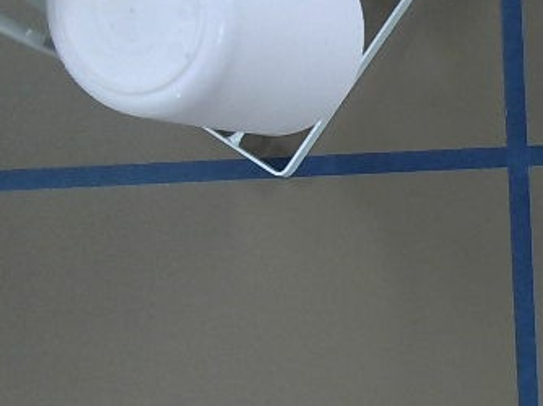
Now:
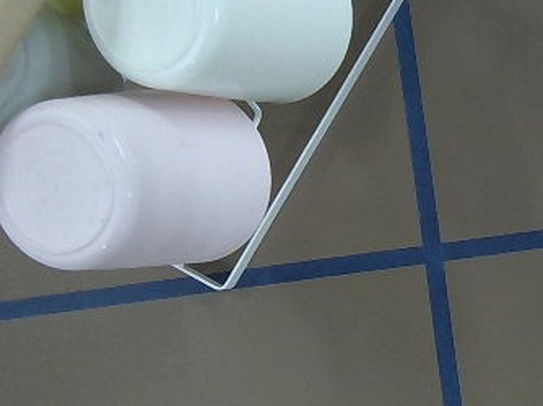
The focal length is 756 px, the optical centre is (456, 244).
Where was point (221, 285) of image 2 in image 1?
[279, 171]
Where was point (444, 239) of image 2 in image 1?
[531, 142]
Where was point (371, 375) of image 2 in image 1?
[437, 286]
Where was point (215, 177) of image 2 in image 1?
[311, 26]
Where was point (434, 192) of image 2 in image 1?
[525, 87]
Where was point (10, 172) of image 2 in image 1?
out of view
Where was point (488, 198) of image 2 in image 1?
out of view
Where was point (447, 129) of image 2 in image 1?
out of view
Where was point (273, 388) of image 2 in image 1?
[328, 291]
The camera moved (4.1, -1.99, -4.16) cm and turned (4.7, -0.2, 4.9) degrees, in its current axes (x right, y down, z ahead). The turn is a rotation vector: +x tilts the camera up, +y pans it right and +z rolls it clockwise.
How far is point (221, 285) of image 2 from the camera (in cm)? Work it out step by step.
Match in image 1: (279, 171)
Lens distortion: small
Corrected for the turn = (279, 171) rotated by (-4.7, 0.2, -4.9) degrees = (280, 248)
Shift in x = 280 - 221 = 59 px
Pixels from centre = 280 - 456 = -176 px
Depth = (focal length * move right - pixels from centre * move ahead) / shift = (756 * 4.1 - (-176) * (-4.16)) / 59 = (3099.6 - 732.16) / 59 = 2367.44 / 59 = 40.1 cm
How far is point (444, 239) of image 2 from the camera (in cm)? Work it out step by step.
Match in image 1: (531, 142)
Lens distortion: small
Corrected for the turn = (531, 142) rotated by (-4.7, 0.2, -4.9) degrees = (527, 198)
Shift in x = 527 - 444 = 83 px
Pixels from centre = 527 - 456 = 71 px
Depth = (focal length * move right - pixels from centre * move ahead) / shift = (756 * 4.1 - 71 * (-4.16)) / 83 = (3099.6 - (-295.36)) / 83 = 3394.96 / 83 = 40.9 cm
